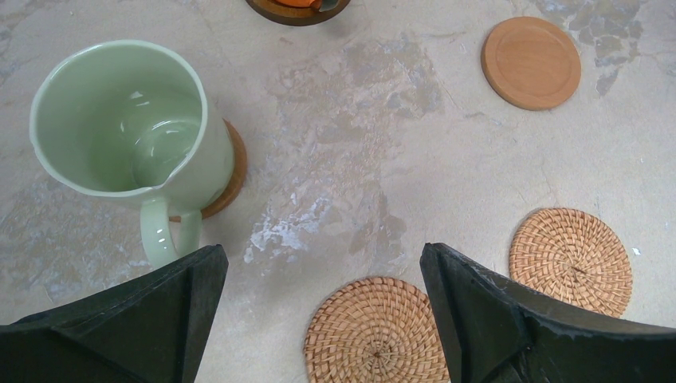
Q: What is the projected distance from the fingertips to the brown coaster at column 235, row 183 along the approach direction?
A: Close to 0.101 m.
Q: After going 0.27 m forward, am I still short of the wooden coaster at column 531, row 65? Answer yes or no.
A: No.
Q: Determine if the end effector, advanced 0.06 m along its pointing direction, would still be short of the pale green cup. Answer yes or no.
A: Yes.
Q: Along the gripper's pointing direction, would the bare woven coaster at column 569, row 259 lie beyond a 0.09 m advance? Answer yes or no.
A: No.
